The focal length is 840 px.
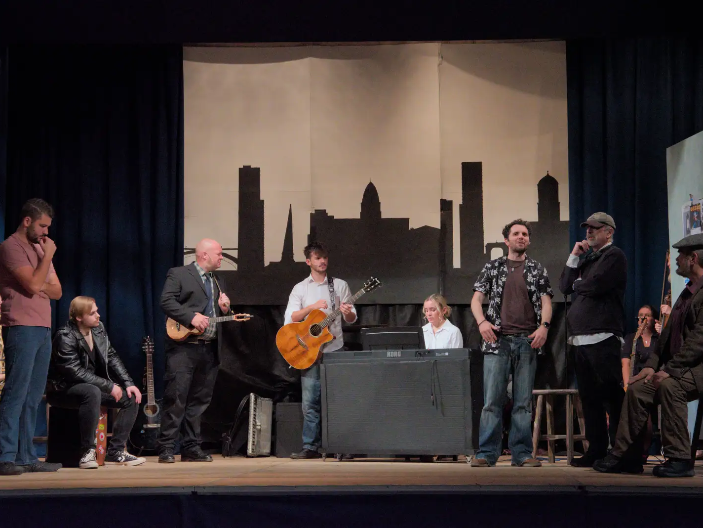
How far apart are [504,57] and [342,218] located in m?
2.02

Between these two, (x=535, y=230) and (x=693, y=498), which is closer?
(x=693, y=498)

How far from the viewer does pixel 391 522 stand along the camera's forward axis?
3572mm

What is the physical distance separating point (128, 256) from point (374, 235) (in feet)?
7.20

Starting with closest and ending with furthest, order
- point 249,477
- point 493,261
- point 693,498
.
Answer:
point 693,498, point 249,477, point 493,261

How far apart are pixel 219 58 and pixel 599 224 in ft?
13.1

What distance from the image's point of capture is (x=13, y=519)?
140 inches

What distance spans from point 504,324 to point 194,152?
139 inches

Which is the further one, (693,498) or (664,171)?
(664,171)

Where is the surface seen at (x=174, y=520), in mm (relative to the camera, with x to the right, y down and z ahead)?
(-764, 1102, 3616)

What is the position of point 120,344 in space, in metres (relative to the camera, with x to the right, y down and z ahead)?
(-2.01, 0.70, 7.32)

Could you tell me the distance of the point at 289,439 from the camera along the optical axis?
22.0 ft

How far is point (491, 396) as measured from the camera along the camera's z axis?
5155 mm

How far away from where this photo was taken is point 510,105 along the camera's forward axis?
7.31 meters

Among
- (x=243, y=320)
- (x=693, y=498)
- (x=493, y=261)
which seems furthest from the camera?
(x=243, y=320)

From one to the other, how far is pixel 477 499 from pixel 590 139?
4.48 metres

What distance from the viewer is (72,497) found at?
141 inches

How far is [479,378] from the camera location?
18.0 feet

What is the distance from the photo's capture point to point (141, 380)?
726 centimetres

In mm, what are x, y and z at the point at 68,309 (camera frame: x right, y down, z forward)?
(-2460, 397, 7329)

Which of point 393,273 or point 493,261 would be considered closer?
point 493,261

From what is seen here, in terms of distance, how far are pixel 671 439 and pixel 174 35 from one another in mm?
4066

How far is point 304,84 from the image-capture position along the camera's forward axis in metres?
7.46
